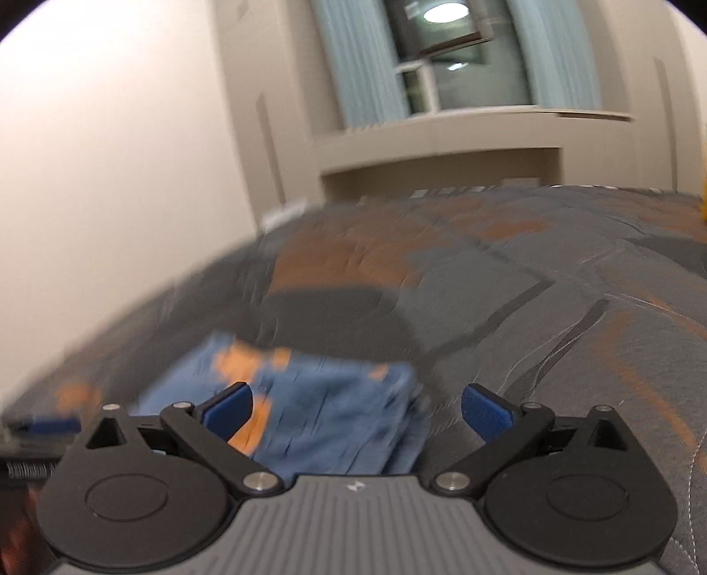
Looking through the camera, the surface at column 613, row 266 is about 0.4 metres away.
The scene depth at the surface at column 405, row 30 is 1.7 metres.
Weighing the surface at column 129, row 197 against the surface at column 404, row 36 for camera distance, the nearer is the surface at column 129, row 197.
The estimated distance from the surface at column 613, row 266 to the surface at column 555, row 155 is 1.4 metres.
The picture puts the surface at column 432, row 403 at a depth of 0.2 metres.
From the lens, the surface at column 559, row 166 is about 1.3 metres away.
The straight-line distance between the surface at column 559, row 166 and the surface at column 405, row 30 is 1.5 metres.
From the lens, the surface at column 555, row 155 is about 1.4 metres away.
